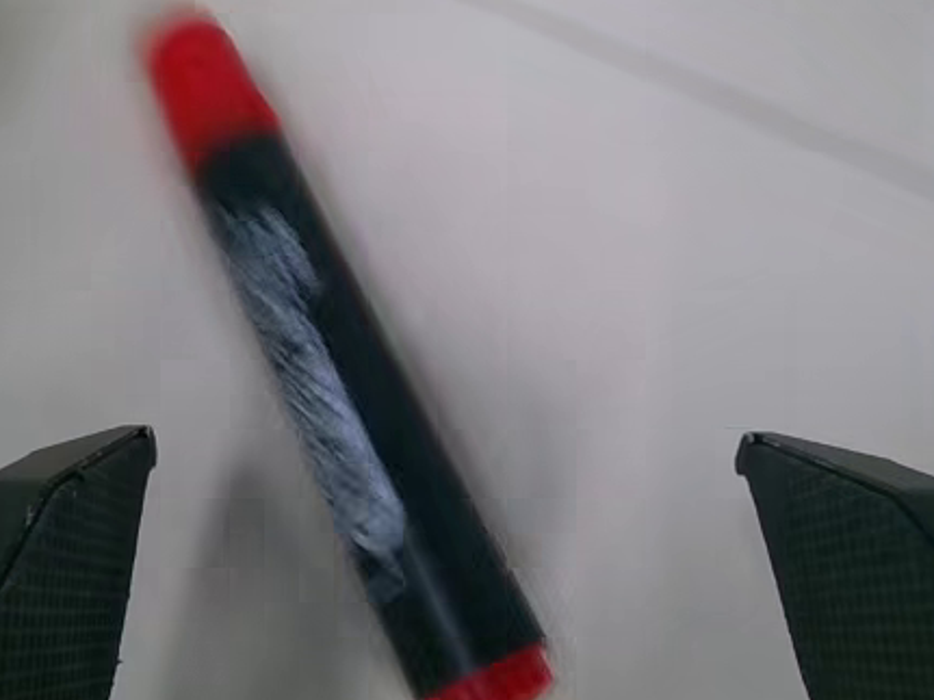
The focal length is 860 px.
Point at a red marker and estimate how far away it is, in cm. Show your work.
Position in the image: (334, 395)
Opposite edges: (281, 398), (388, 345)
Apparent size = √((388 - 281)² + (398 - 345)²) = 119 px
Actual size ≈ 1.7 cm
Distance = focal length × actual size / apparent size = 860 × 1.7 / 119 = 12.3 cm
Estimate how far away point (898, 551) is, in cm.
7.2
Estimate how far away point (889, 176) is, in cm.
17.8
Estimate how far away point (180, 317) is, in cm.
13.7
